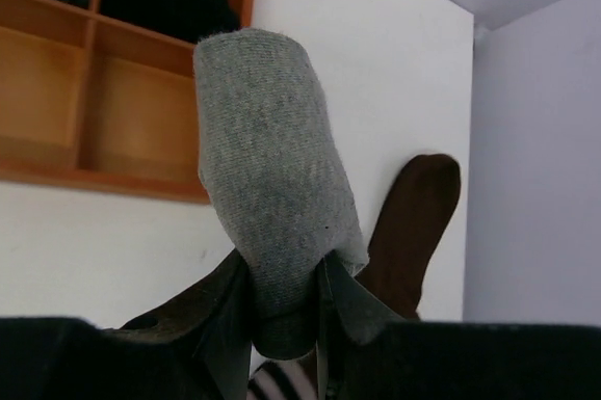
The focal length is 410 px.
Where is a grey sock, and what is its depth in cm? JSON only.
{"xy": [272, 174], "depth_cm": 11.2}
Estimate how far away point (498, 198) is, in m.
0.458
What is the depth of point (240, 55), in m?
0.112
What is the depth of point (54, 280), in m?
0.238
